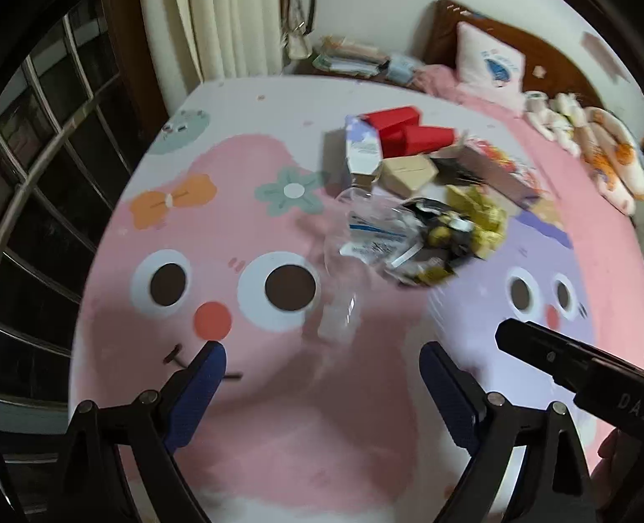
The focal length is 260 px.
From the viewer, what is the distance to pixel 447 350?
189 millimetres

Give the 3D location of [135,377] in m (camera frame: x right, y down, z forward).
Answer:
(-0.158, 0.096, 0.158)

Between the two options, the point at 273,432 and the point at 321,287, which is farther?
the point at 321,287

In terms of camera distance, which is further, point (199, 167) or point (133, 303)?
point (199, 167)

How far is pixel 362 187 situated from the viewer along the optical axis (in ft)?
0.80

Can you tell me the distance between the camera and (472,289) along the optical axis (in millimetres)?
217

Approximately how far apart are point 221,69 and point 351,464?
66.7 centimetres

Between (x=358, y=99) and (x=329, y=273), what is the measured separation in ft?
1.04

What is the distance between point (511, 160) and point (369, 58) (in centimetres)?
82.3

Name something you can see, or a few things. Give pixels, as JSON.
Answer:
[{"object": "pillow", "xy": [489, 62]}]

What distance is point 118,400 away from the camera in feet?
0.48

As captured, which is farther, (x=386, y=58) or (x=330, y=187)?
(x=386, y=58)

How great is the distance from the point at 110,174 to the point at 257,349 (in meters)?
0.58

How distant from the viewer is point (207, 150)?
0.912ft

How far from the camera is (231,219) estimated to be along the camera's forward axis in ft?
0.76

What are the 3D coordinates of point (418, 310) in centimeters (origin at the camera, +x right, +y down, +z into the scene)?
(8.2, 4.1, 20.4)

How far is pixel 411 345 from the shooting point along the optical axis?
190 mm

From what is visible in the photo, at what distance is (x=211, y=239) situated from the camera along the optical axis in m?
0.22
